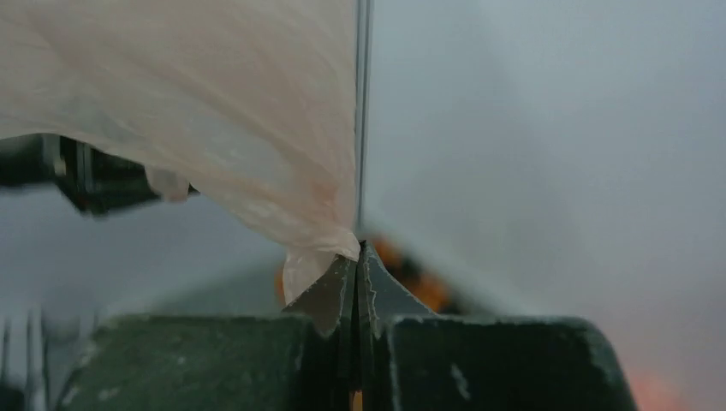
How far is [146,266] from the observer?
0.759m

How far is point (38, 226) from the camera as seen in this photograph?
62.1 cm

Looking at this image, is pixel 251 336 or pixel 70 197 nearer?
pixel 251 336

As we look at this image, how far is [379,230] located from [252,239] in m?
0.336

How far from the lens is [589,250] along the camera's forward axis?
600 millimetres

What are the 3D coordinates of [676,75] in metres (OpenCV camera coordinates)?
(0.403, -0.167, 0.469)

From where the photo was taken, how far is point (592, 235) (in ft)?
1.937

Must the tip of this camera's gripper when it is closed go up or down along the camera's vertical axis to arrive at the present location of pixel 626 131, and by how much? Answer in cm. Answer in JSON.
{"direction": "up", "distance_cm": 12.4}

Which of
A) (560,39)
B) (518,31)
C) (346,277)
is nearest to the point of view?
(346,277)

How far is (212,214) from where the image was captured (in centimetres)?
80.9

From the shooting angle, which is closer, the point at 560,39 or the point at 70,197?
the point at 70,197

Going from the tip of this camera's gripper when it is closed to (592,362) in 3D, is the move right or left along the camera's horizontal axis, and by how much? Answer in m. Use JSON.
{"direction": "right", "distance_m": 0.021}

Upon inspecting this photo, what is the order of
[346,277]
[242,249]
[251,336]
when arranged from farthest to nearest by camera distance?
[242,249] > [346,277] > [251,336]

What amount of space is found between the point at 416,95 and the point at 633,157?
0.425m

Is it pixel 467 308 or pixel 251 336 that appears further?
pixel 467 308

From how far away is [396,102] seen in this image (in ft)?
2.804

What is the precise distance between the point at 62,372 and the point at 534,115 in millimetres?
868

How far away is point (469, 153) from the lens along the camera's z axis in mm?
736

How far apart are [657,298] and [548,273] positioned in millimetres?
160

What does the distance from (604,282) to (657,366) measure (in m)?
0.141

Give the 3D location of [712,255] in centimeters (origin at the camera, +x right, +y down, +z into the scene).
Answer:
(46.1, 6.4, 48.2)

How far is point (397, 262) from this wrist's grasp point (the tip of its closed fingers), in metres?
0.668

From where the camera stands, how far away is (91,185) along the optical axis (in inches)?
11.75

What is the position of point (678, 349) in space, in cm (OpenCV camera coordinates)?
(46.2, 20.8, 53.5)

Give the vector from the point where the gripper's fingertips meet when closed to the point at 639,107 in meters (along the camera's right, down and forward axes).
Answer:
(0.386, -0.154, 0.355)

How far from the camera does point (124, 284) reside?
0.744 meters

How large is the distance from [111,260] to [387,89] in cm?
68.3
